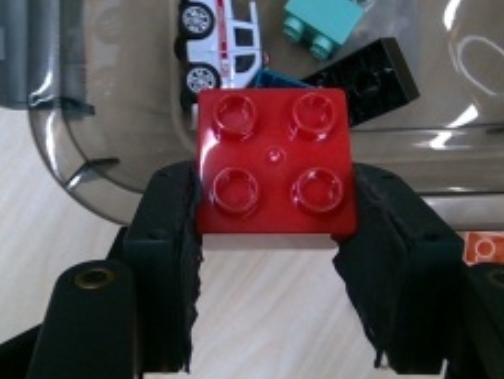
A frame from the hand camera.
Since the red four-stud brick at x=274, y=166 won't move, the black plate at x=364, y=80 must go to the left in the image to meet it.
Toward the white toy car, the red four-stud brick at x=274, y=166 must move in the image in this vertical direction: up.
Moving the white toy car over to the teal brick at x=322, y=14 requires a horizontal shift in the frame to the right.
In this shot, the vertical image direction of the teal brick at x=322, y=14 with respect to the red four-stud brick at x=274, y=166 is up.
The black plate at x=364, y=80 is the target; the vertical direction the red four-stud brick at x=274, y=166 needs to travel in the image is up.
